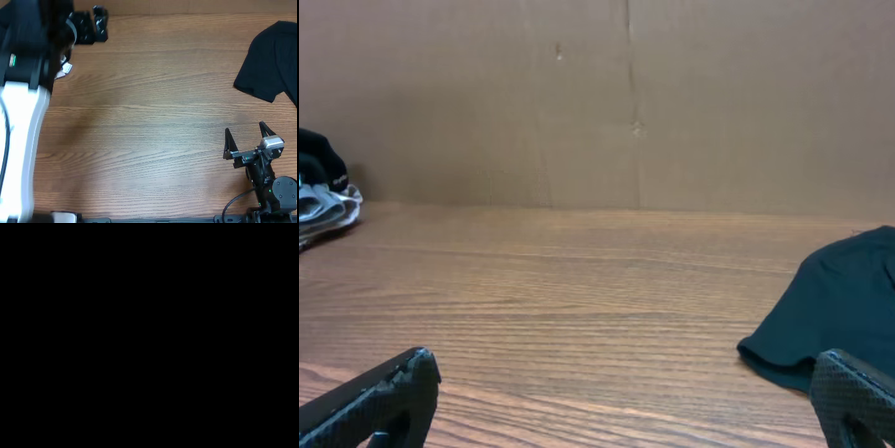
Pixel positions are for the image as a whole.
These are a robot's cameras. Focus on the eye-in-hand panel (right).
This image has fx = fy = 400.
The estimated depth of the brown wall near (x=628, y=100) from the camera is 57 cm.
The distance from the point at (x=312, y=238) to the brown wall near (x=628, y=100) is 51 cm.
The camera is separated from the point at (x=386, y=305) by 46 cm.
Along the camera's viewing axis, the point at (x=617, y=20) is 53 cm out.
Between the point at (x=368, y=123) and the point at (x=893, y=299), the one lying at greater depth is the point at (x=368, y=123).
From where the picture was taken, the point at (x=379, y=183) is about 75 cm away.
